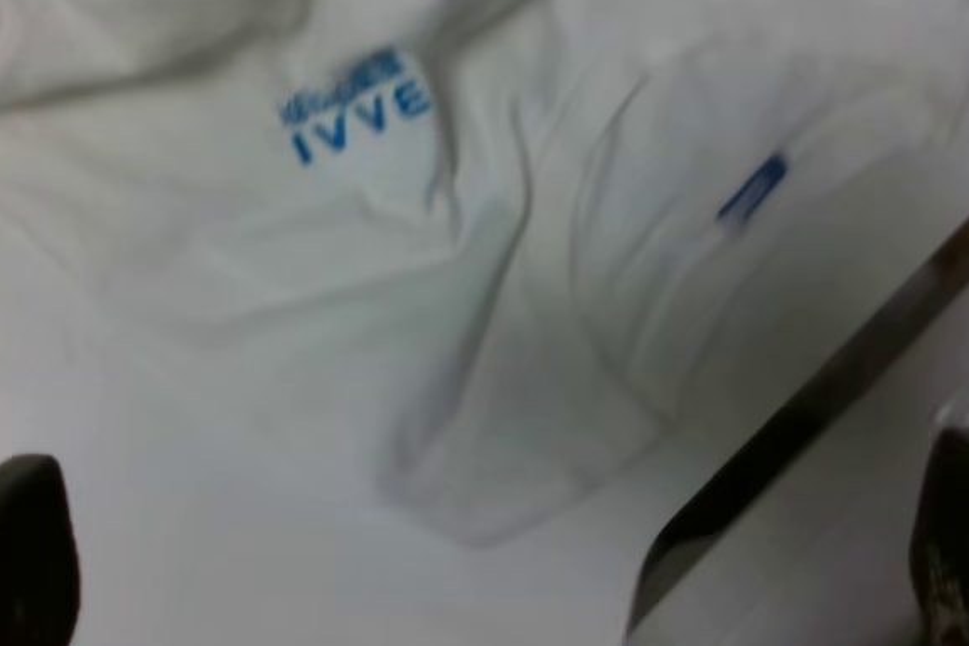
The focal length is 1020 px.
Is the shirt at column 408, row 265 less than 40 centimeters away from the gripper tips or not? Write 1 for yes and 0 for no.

1

